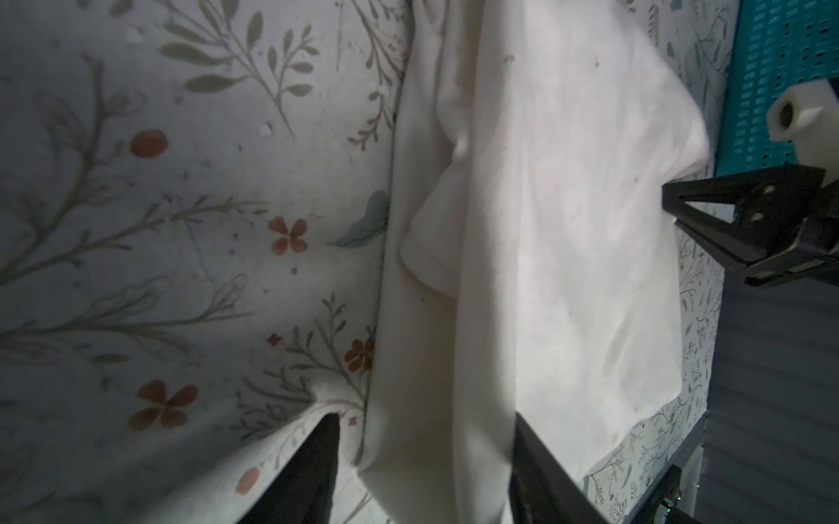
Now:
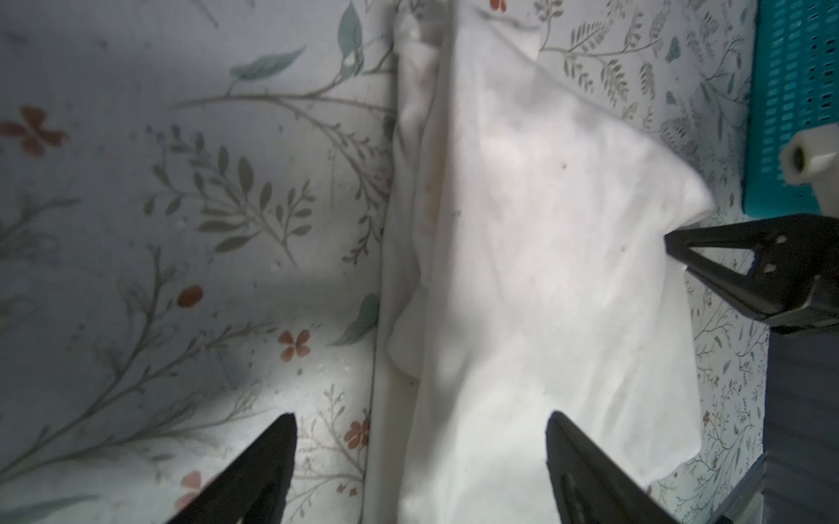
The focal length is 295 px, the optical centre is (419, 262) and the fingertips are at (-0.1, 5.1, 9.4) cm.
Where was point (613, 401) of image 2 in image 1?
[615, 338]
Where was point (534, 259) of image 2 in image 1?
[561, 165]
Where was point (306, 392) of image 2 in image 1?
[302, 297]
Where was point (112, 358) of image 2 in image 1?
[29, 208]
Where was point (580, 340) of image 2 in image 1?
[592, 271]
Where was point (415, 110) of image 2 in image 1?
out of view
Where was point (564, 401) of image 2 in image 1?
[581, 330]
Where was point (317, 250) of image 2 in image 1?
[318, 121]
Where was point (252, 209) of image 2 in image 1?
[236, 43]
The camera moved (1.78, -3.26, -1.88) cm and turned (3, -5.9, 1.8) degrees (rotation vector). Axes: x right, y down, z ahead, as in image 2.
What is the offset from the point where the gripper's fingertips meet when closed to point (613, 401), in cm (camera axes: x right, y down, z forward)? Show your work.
In image 1: (615, 338)
Lens distortion: small
Without the rotation = (615, 338) rotated by (-3, 5.9, -1.8) degrees = (669, 354)
Disparity in x = 669 − 613 = 56 px
Pixels from centre = 669 − 419 = 250 px
Depth = (focal length × move right − pixels from centre × move ahead) / disparity = (295 × 1.78 − 250 × (-1.88)) / 56 = (525.1 − (-470)) / 56 = 995.1 / 56 = 17.8 cm
Right of the camera ≈ 11.7 cm
Down from the camera ≈ 7.9 cm
Offset = (right, down, depth) − fingertips = (11.7, 7.9, 17.8) − (-0.1, 5.1, 9.4) = (11.8, 2.8, 8.4) cm
Between the fingers? no
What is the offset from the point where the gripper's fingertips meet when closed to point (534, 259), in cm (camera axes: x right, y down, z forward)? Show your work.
In image 1: (561, 165)
Lens distortion: small
Without the rotation = (561, 165) rotated by (-3, 5.9, -1.8) degrees = (595, 172)
Disparity in y = 172 − 259 = -87 px
Pixels from centre = 172 − 262 = -90 px
Depth = (focal length × move down − pixels from centre × move ahead) / disparity = (295 × (-3.26) − (-90) × (-1.88)) / (-87) = (-961.7 − 169.2) / (-87) = -1130.9 / (-87) = 13.0 cm
Right of the camera = (x − centre x) × depth / focal length = (534 − 419) × 13.0 / 295 = 5.1 cm
Down from the camera = (y − centre y) × depth / focal length = (259 − 262) × 13.0 / 295 = -0.1 cm
Offset = (right, down, depth) − fingertips = (5.1, -0.1, 13.0) − (-0.1, 5.1, 9.4) = (5.2, -5.2, 3.6) cm
Between the fingers? no
